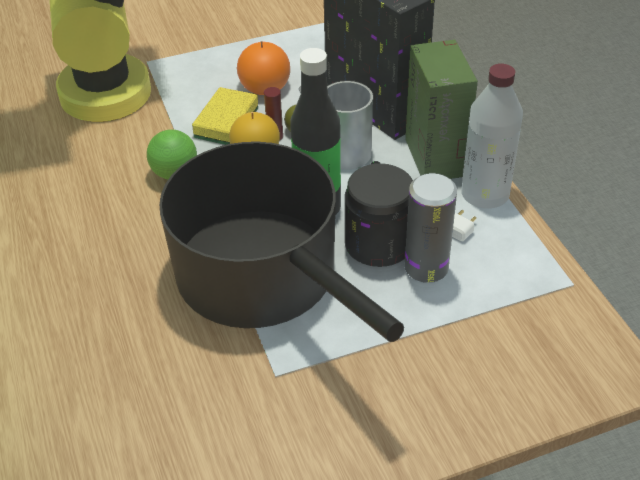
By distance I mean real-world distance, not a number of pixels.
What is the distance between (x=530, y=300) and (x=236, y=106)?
50.5cm

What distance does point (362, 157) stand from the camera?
125.8 cm

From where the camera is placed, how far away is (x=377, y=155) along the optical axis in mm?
1283

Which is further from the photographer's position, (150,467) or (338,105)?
(338,105)

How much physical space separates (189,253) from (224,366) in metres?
0.134

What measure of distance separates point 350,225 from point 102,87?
46.8 centimetres

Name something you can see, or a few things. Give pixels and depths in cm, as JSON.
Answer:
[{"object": "sponge", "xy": [223, 114], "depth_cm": 131.5}, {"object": "bottle", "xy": [317, 118], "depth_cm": 108.7}]

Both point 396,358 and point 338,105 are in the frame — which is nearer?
point 396,358

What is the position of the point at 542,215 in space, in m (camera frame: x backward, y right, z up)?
(-2.448, 0.584, 0.064)

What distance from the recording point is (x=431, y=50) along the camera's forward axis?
118.5 cm

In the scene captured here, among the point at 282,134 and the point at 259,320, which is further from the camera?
the point at 282,134

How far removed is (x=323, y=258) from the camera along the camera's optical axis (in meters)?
1.058

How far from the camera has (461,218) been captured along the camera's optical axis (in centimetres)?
116.5

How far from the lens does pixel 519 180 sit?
8.355ft

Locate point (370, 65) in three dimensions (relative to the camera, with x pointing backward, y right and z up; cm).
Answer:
(-126.5, 6.8, 23.7)

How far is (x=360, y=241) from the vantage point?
1108 mm

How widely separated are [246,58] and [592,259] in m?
1.302

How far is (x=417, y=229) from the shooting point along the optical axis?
3.460ft
